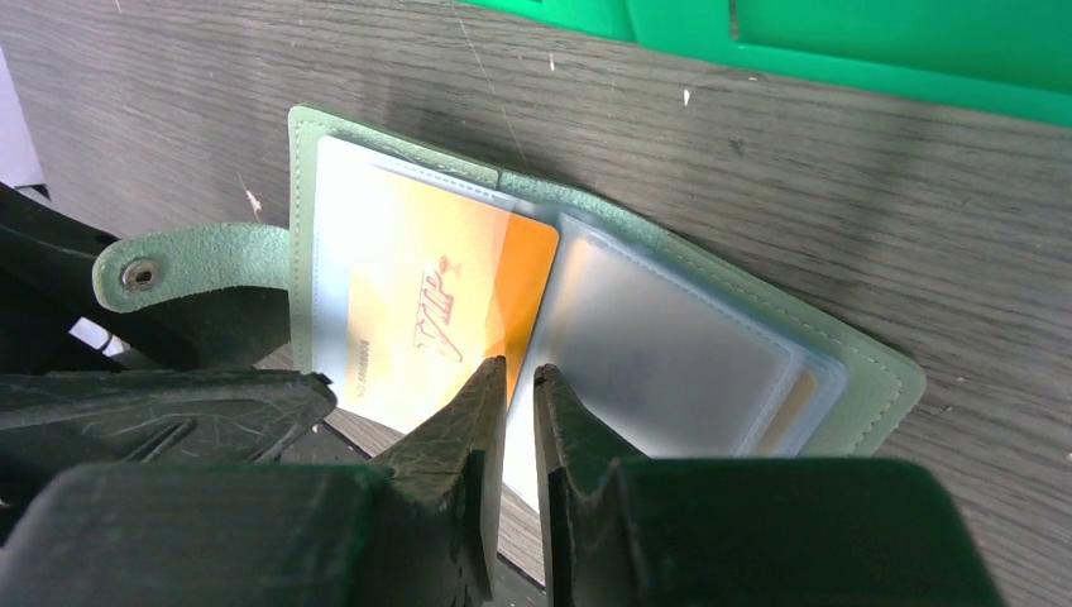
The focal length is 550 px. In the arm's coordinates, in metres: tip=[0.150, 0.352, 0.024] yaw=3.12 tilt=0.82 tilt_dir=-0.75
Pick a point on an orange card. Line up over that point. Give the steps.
Orange card: at (451, 256)
Spot straight below the gripper: (529, 369)
Gap right in the image ≈ -0.018 m
Gap up in the image ≈ 0.032 m
Image right, in the arm's axes = (cos(yaw), sin(yaw)) = (cos(3.12), sin(3.12)) = (-1.000, 0.022)
Image up, in the arm's axes = (-sin(yaw), cos(yaw)) = (-0.022, -1.000)
Move = gap right × image right + gap up × image up = -0.018 × (-1.000, 0.022) + 0.032 × (-0.022, -1.000) = (0.017, -0.032) m
Goal = tip + move = (0.150, 0.352) + (0.017, -0.032) = (0.167, 0.320) m
Length of the move = √(0.017² + (-0.032)²) = 0.036 m
Lined up before the move (within 0.02 m)? 0.036 ≥ 0.02, so no
